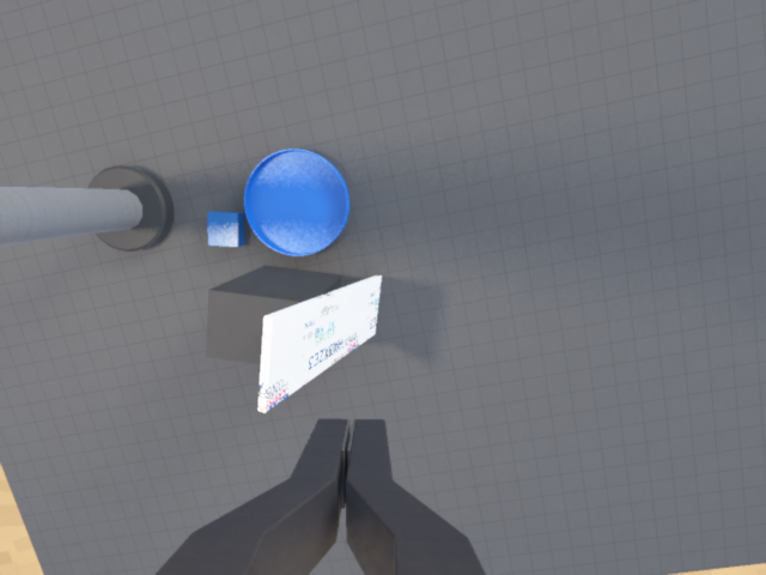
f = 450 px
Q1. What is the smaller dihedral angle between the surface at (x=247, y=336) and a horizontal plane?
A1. approx. 0°

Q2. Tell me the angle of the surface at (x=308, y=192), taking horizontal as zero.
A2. approx. 0°

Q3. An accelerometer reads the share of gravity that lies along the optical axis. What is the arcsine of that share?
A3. approx. 78°

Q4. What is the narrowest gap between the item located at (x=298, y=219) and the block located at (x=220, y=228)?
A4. approx. 0.8 cm

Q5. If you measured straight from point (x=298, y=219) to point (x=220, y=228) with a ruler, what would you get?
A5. approx. 8.1 cm

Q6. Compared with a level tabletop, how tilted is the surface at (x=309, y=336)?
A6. approx. 75°

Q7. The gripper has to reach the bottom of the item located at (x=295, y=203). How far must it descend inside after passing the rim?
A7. approx. 1.3 cm

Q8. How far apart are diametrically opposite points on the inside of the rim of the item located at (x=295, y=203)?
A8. approx. 10.6 cm

